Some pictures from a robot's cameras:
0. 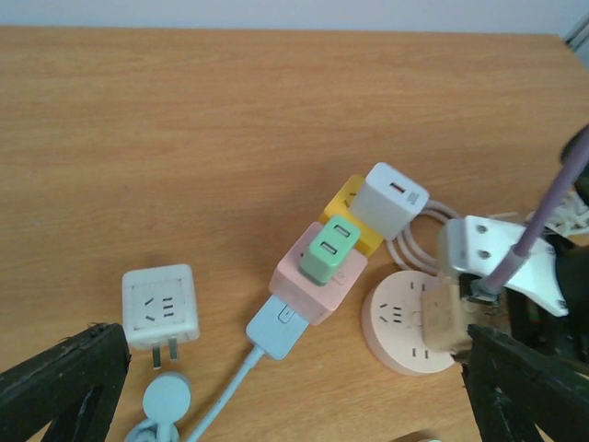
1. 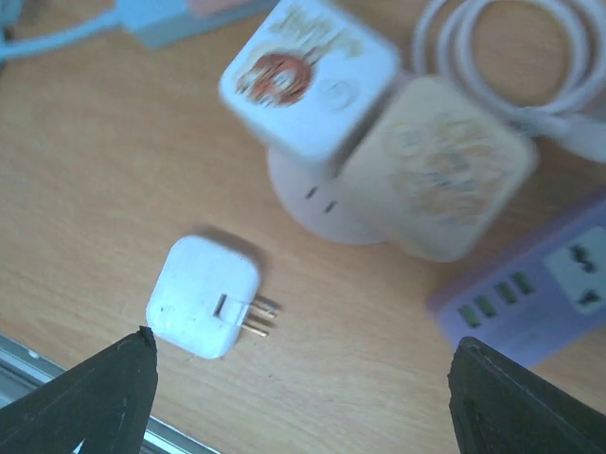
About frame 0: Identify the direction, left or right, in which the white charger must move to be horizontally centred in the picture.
Left
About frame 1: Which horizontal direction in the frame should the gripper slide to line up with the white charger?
Left
